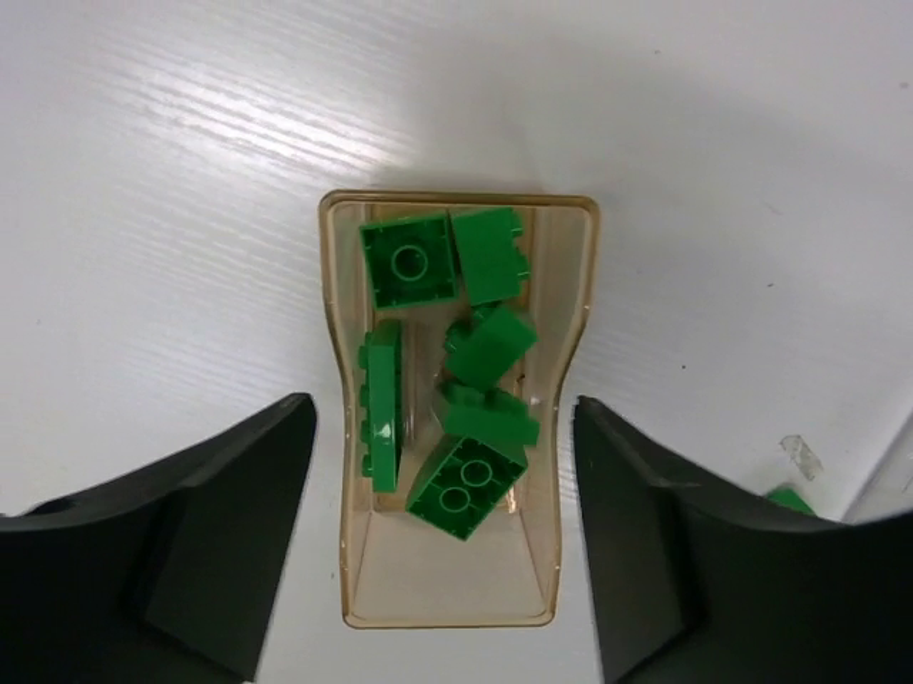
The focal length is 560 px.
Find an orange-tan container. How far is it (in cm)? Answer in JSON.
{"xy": [410, 576], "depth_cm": 23.2}
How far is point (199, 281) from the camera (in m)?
0.227
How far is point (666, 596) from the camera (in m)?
0.075
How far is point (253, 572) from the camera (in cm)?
11.0
